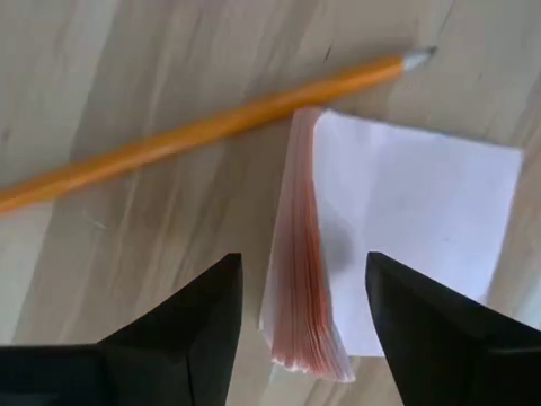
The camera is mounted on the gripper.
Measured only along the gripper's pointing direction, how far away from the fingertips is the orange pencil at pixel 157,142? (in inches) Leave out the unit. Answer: 0.6
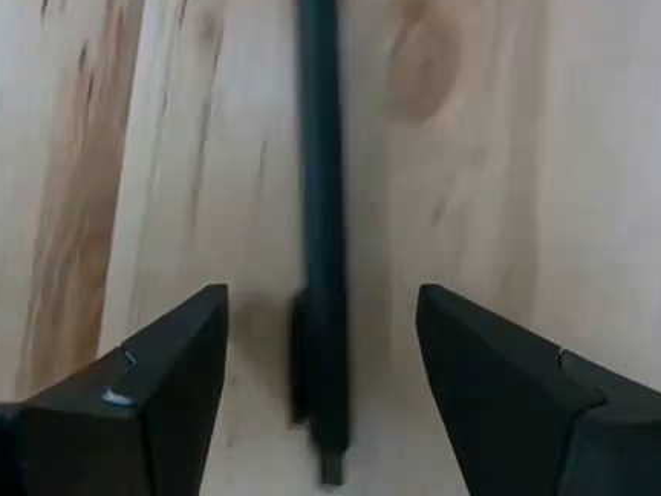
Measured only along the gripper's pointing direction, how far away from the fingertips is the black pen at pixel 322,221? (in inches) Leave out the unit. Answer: 0.3
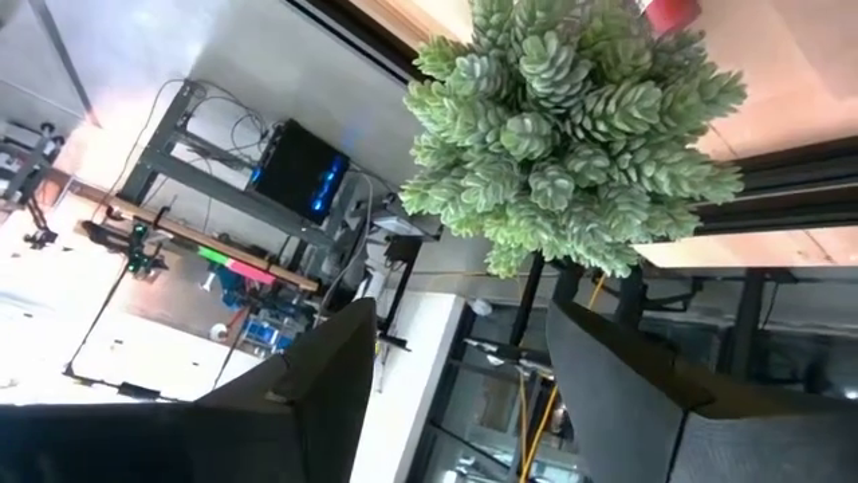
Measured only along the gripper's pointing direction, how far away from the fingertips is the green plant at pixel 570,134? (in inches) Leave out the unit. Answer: 3.0
